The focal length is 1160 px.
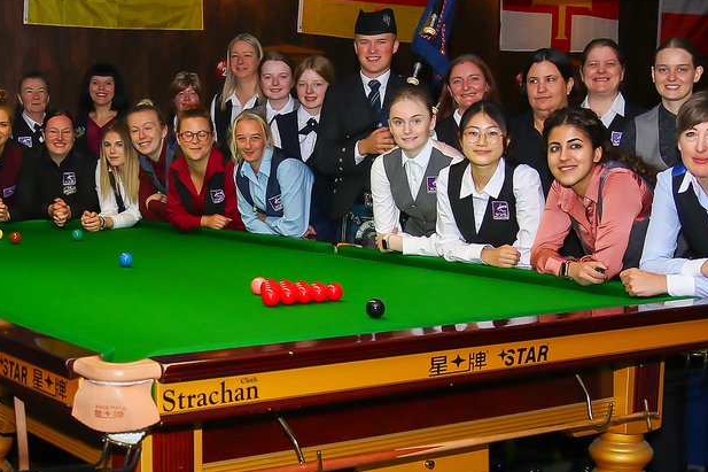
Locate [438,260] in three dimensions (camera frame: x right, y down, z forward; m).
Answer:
(0.28, 0.08, 3.86)

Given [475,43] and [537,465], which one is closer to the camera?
[537,465]

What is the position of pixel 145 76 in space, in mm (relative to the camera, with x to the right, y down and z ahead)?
(-1535, -1172, 8438)

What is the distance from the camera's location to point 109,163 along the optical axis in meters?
5.75

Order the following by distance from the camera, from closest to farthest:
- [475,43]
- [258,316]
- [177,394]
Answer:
[177,394]
[258,316]
[475,43]

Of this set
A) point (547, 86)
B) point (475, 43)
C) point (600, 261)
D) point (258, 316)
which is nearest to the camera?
point (258, 316)

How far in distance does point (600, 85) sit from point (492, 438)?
2273 mm

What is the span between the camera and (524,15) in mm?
10506

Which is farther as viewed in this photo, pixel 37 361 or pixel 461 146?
pixel 461 146

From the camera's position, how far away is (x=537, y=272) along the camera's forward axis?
3607 millimetres

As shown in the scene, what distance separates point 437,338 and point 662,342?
808 mm

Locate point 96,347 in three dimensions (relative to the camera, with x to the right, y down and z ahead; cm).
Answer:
(-55, 24, 245)

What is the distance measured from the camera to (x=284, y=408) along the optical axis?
251 cm

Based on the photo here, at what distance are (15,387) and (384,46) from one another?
320 cm

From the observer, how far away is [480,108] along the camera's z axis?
4091mm

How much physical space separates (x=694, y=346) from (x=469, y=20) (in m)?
7.25

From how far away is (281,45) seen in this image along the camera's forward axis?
9159mm

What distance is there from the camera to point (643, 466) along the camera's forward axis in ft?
11.2

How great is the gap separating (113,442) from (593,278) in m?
1.57

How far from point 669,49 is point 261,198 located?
1774 mm

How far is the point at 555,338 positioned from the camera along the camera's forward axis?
2895 millimetres

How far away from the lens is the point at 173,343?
2.55 m
